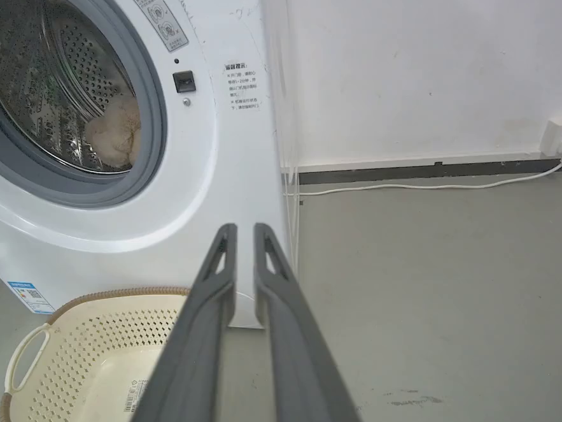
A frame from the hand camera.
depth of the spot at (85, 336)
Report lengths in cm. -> 53.4 cm
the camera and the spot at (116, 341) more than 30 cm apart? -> yes
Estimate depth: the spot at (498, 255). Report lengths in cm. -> 72.7 cm
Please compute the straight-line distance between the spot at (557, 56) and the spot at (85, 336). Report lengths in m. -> 1.184 m
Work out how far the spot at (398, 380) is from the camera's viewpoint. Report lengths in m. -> 0.533 m
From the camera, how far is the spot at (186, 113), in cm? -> 35.8 cm
